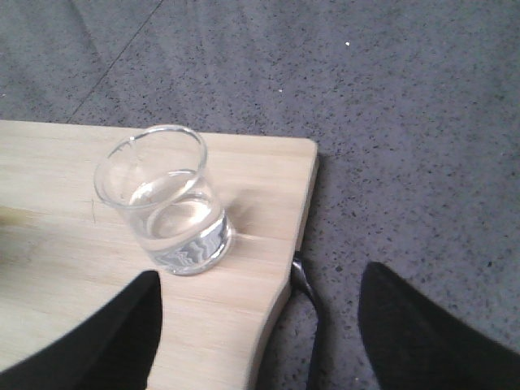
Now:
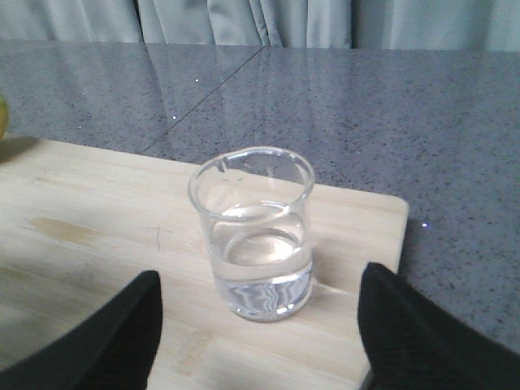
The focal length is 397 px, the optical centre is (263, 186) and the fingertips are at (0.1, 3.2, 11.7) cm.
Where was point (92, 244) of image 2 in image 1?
[33, 226]
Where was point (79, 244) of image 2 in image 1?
[21, 226]
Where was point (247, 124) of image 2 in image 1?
[173, 70]
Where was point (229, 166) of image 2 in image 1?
[132, 146]
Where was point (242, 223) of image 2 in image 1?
[154, 203]
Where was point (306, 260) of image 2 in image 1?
[218, 213]
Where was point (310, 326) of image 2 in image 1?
[230, 272]
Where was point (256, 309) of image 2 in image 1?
[185, 265]
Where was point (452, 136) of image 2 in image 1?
[368, 61]
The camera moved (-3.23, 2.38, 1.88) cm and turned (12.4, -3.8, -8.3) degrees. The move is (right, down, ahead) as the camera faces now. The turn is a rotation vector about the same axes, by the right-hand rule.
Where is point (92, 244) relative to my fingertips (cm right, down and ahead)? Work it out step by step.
In image 1: (33, 226)
Lens distortion: small
Corrected for the turn = (33, 226) rotated by (-12.4, 3.8, 8.3) degrees = (50, 280)
Shift in x = 50 - 92 = -42 px
Pixels from centre = 50 - 263 = -213 px
Depth = (focal length * move right - pixels from centre * move ahead) / shift = (397 * (-3.23) - (-213) * 1.88) / (-42) = (-1282.31 - (-400.44)) / (-42) = -881.87 / (-42) = 21.0 cm
Right of the camera = (x - centre x) * depth / focal length = (92 - 263) * 21.0 / 397 = -9.0 cm
Down from the camera = (y - centre y) * depth / focal length = (244 - 186) * 21.0 / 397 = 3.1 cm
From the fingertips = (right, down, depth) - fingertips = (-9.0, 3.1, 21.0) - (0.1, 3.2, 11.7) = (-9.1, -0.1, 9.3) cm
Is that point where the fingertips would close? no
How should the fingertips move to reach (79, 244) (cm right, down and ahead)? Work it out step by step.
In image 1: (21, 226)
Lens distortion: small
Corrected for the turn = (21, 226) rotated by (-12.4, 3.8, 8.3) degrees = (39, 278)
Shift in x = 39 - 79 = -40 px
Pixels from centre = 39 - 263 = -224 px
Depth = (focal length * move right - pixels from centre * move ahead) / shift = (397 * (-3.23) - (-224) * 1.88) / (-40) = (-1282.31 - (-421.12)) / (-40) = -861.19 / (-40) = 21.5 cm
Right of the camera = (x - centre x) * depth / focal length = (79 - 263) * 21.5 / 397 = -10.0 cm
Down from the camera = (y - centre y) * depth / focal length = (244 - 186) * 21.5 / 397 = 3.1 cm
From the fingertips = (right, down, depth) - fingertips = (-10.0, 3.1, 21.5) - (0.1, 3.2, 11.7) = (-10.1, -0.1, 9.8) cm
Is that point where the fingertips would close? no
